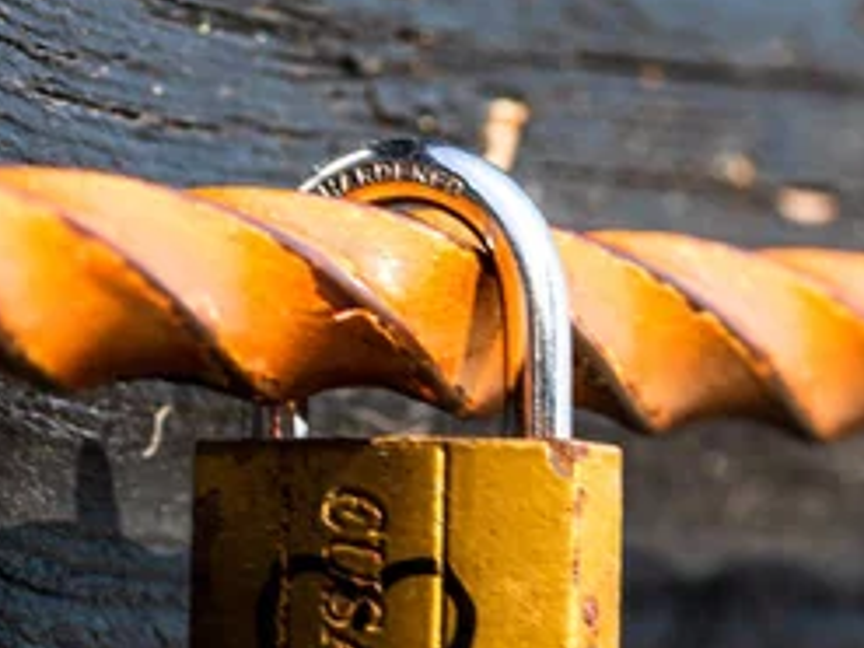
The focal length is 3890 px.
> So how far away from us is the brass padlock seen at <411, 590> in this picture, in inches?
13.9 inches.
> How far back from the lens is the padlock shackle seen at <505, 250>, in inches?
14.4 inches.
